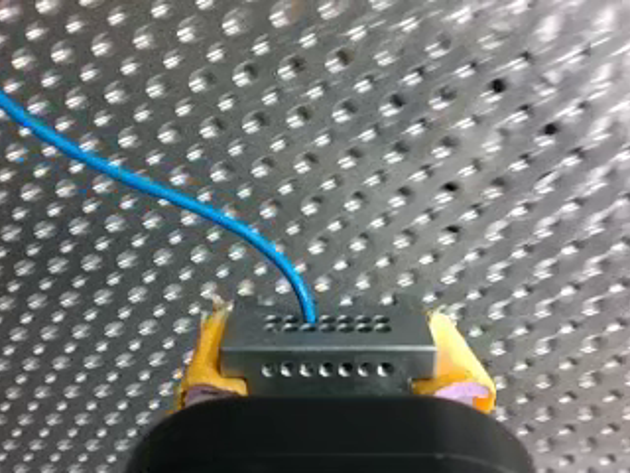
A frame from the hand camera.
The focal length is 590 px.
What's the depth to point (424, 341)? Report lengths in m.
0.112 metres

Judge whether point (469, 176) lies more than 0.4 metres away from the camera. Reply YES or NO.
NO

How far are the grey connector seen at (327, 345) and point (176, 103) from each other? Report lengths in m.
0.182 metres

